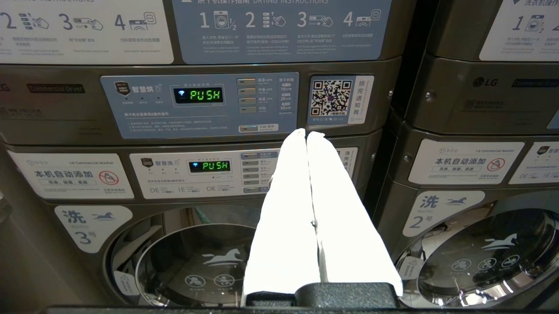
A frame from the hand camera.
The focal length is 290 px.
What is the depth value of the washer door, in centimetres? Round it. Tell me briefly. Answer: I'd estimate 71 cm.
What is the longest dimension of the control panel, in centimetres? Round it. Tell me briefly. Answer: Probably 28 cm.
Looking at this photo, what's the depth of the control panel, in centimetres? Round it. Tell me briefly. Answer: It's roughly 43 cm from the lens.
